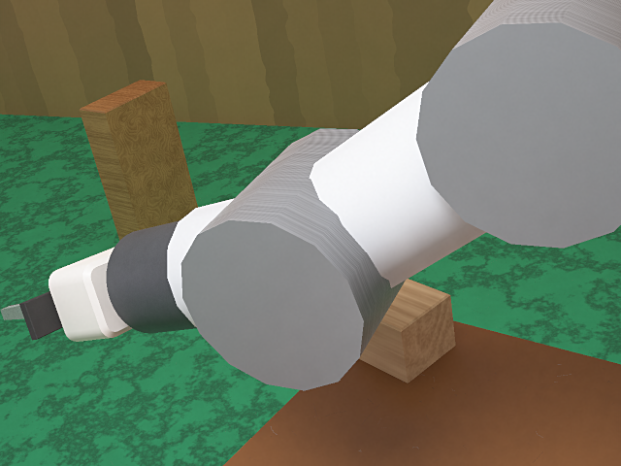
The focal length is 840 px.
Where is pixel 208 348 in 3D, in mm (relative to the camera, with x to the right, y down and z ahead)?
(-238, 267, 1952)

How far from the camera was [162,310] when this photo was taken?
0.46m

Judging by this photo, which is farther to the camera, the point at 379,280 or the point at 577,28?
the point at 379,280

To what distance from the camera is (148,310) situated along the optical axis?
1.519 ft

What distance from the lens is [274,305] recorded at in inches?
14.95

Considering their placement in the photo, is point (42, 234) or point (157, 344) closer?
point (157, 344)

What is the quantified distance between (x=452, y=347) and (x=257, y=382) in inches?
49.47

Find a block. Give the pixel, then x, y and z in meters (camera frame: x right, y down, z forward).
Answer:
(412, 332), at (0.068, 0.066, 0.556)

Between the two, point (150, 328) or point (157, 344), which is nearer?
point (150, 328)

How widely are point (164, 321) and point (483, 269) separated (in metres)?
1.67

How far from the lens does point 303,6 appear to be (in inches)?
112.25

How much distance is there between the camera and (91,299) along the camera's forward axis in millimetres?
475

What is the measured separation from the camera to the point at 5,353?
207.3cm

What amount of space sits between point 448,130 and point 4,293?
2.22m

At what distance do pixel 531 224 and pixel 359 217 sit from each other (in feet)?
0.24

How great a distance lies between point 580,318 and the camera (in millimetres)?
1818

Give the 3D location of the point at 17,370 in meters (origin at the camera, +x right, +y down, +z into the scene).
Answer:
(-0.697, 0.327, 2.000)

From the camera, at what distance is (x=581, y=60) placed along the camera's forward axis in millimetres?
295
